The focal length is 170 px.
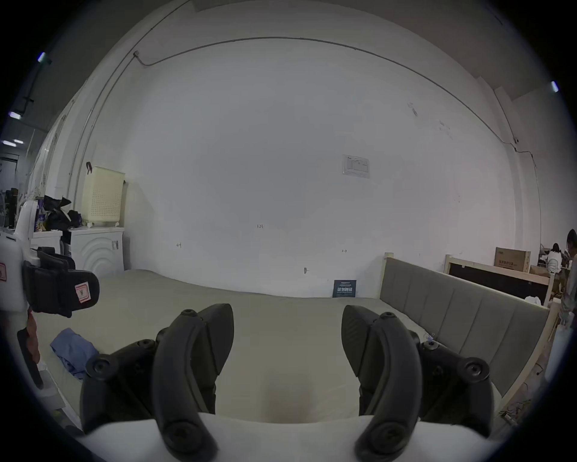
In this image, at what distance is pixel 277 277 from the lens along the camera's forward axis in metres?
1.148

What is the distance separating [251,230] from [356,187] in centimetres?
80.9

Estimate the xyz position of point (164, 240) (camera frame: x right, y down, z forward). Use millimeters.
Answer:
(-991, 74, 1135)

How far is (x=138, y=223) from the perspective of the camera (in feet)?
3.711

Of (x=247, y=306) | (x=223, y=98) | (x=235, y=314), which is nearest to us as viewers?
(x=235, y=314)

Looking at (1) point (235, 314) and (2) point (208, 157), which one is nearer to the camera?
(1) point (235, 314)

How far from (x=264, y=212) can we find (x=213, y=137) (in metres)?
0.749

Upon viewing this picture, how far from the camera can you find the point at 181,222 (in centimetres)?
113.7

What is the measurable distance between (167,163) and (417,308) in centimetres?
199.0

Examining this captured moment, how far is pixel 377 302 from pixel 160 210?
1.781m

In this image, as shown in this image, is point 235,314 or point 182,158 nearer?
point 235,314

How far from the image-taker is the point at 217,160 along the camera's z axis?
44.74 inches

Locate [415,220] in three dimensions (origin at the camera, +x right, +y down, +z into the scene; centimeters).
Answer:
(104.7, -8.9, 115.8)

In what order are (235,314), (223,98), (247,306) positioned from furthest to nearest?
(223,98)
(247,306)
(235,314)

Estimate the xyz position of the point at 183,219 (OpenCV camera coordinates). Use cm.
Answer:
(-79.8, -9.1, 113.7)

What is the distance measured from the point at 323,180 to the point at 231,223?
0.715m

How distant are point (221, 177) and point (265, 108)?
66.2 cm

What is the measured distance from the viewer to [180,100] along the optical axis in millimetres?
1124

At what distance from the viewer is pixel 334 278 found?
1.160 metres

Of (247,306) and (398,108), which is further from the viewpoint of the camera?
(398,108)

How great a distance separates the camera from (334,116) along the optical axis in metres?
1.144

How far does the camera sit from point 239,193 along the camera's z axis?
1.143 m

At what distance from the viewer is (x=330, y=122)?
114.6 cm
